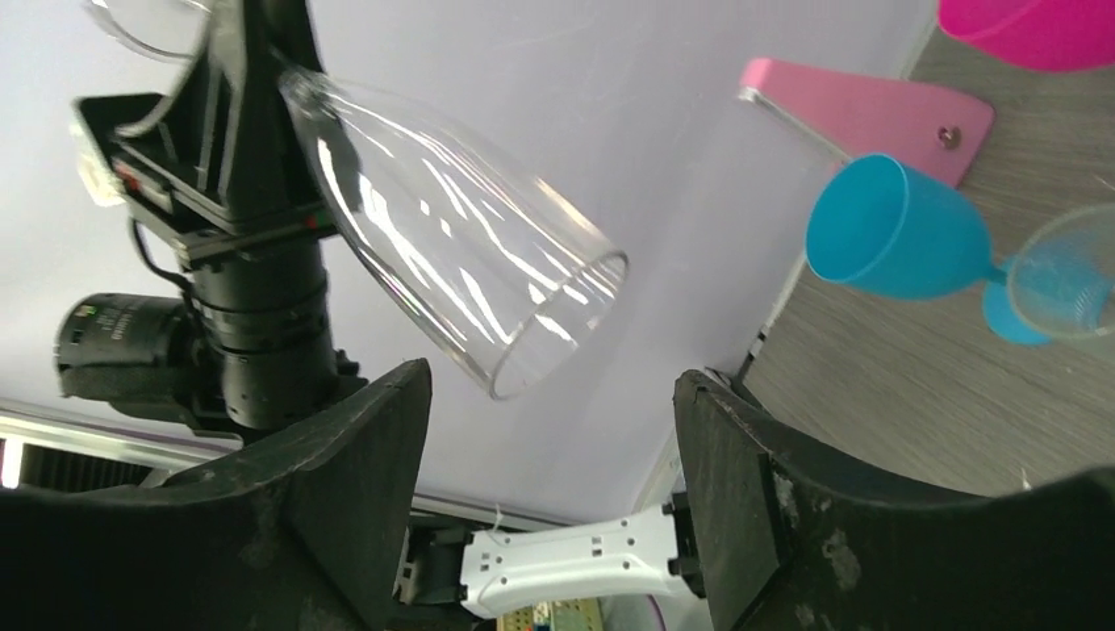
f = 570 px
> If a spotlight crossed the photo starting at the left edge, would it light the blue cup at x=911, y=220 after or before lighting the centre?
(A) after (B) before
(A)
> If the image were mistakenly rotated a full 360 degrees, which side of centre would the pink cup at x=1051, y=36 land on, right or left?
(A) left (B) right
(B)
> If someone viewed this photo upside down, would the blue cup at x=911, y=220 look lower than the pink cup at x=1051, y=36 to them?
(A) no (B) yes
(A)
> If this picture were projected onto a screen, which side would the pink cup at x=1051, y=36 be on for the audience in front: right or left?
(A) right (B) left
(A)
